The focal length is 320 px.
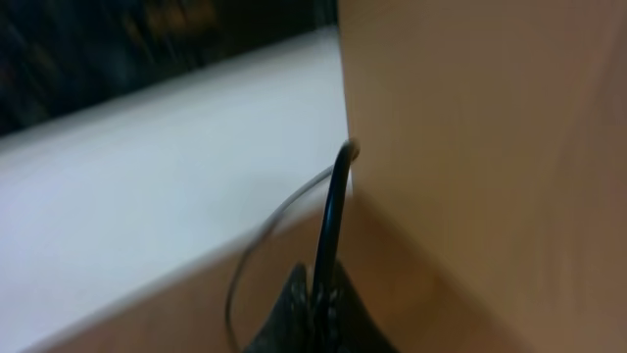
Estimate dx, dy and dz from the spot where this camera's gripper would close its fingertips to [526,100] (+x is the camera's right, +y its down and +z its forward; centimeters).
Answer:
(24.6, -12.0, 26.4)

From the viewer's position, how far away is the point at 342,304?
0.217ft

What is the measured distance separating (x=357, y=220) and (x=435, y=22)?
1.621 ft

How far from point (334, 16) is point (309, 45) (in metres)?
0.077

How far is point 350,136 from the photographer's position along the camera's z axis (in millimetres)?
755

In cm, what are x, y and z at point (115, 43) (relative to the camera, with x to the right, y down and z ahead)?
(-27.7, -18.6, 44.6)

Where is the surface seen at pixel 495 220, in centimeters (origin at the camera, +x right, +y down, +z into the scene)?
(27.4, 6.7, 46.9)

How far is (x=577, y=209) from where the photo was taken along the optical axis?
353mm

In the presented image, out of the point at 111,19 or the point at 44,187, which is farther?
the point at 44,187

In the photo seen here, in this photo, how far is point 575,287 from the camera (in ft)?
1.297

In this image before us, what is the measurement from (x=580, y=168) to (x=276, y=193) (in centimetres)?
53.7

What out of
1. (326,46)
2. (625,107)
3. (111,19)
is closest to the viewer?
(625,107)

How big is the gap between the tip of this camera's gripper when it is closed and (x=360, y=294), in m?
0.598

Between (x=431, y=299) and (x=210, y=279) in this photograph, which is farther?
(x=210, y=279)

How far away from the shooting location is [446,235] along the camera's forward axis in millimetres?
593

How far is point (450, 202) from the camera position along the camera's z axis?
54.3 cm

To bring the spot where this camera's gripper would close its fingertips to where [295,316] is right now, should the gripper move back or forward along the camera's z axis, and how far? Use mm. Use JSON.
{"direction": "back", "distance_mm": 33}

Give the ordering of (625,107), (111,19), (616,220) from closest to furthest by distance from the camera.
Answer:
(625,107) → (616,220) → (111,19)

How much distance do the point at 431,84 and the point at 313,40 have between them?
23.9cm

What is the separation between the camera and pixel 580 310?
15.86 inches

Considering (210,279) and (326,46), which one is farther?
(210,279)

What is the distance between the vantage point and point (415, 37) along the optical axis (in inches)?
18.34

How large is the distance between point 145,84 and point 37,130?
0.157 m

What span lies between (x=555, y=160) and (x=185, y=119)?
1.734ft

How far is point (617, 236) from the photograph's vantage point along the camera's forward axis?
1.078 feet

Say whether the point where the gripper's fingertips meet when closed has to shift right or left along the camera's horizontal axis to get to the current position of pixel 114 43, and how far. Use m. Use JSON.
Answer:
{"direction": "left", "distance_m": 0.277}

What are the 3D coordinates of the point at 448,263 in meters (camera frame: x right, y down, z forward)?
(0.271, 0.173, 0.623)
